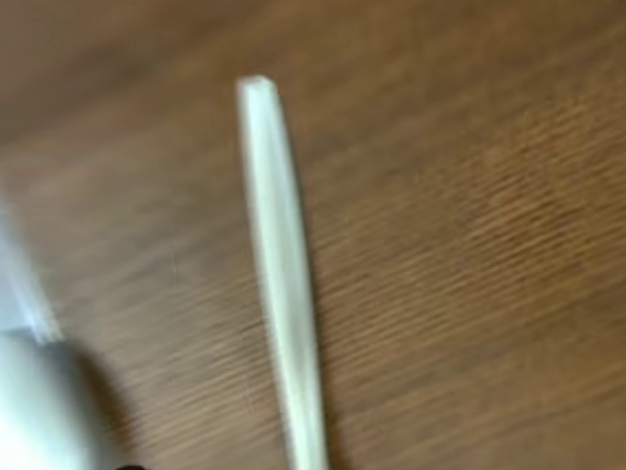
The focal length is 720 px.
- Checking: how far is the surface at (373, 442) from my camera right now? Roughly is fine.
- 0.18 m.
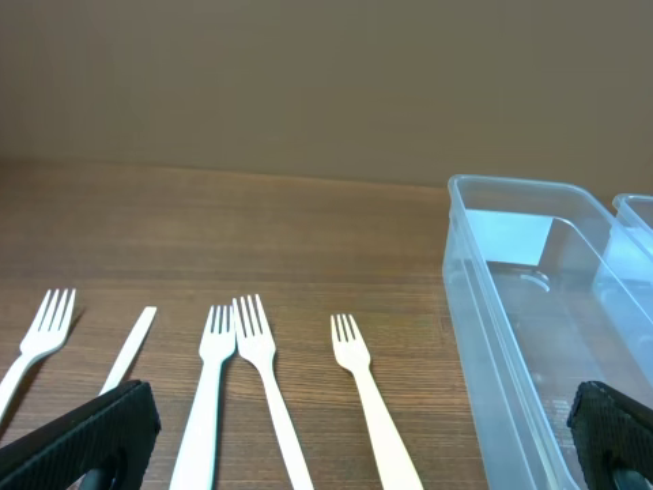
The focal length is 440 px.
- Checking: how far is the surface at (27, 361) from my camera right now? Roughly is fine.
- 0.33 m.
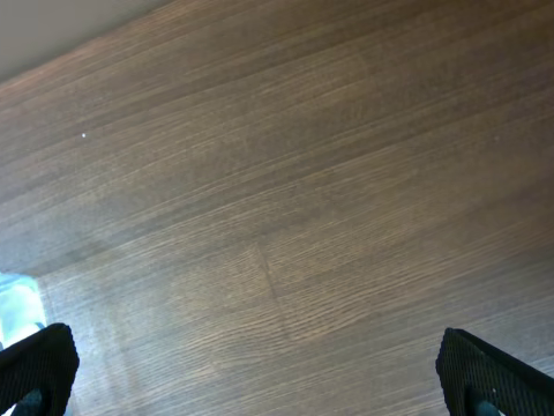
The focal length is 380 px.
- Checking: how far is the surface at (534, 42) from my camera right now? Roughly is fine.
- 0.37 m.
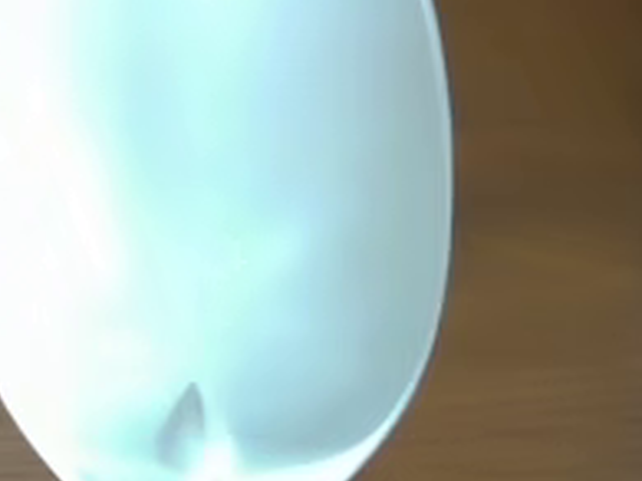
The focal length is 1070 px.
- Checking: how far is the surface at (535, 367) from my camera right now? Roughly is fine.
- 0.16 m.
